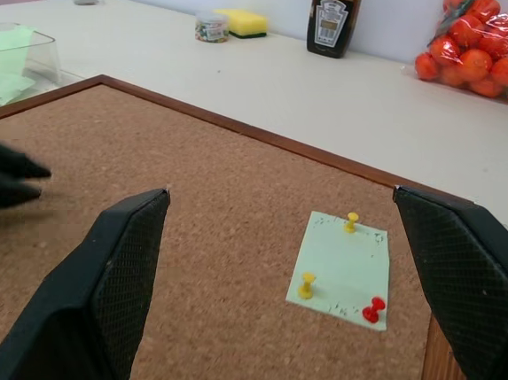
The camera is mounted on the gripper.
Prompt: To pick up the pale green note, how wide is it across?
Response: I'd say 52 millimeters.

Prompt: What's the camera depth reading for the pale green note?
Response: Around 200 millimeters.

